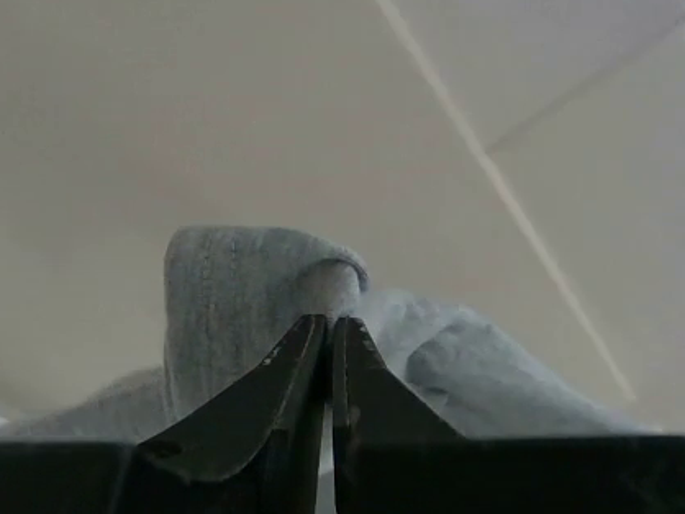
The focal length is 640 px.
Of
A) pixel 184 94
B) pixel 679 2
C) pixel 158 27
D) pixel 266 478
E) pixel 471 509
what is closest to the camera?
pixel 471 509

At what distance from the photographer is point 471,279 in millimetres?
664

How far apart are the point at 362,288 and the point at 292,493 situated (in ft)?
0.262

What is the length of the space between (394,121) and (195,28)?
0.175m

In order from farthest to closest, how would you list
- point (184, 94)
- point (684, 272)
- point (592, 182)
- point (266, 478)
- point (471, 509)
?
point (684, 272) → point (592, 182) → point (184, 94) → point (266, 478) → point (471, 509)

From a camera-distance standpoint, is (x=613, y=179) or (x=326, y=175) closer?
(x=326, y=175)

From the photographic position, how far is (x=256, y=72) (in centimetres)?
48.1

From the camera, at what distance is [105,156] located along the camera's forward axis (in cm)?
50.1

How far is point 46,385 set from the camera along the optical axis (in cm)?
64.5

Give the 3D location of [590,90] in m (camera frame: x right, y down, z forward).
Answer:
(0.221, -0.148, 0.566)

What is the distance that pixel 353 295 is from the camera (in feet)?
0.526

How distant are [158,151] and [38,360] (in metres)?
0.266

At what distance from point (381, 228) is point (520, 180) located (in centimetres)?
14.1

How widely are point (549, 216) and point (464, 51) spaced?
0.208 meters

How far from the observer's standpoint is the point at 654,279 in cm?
72.7

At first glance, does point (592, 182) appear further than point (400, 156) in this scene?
Yes

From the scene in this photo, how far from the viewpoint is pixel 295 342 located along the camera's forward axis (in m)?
0.122

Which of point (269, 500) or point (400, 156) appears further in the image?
point (400, 156)

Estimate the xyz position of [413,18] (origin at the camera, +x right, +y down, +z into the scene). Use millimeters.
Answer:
(55, -183, 491)

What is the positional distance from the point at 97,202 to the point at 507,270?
0.404 meters

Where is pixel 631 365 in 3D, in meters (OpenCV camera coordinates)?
(0.372, 0.140, 0.814)

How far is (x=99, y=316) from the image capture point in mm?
603

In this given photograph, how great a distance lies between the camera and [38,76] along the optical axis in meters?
0.452
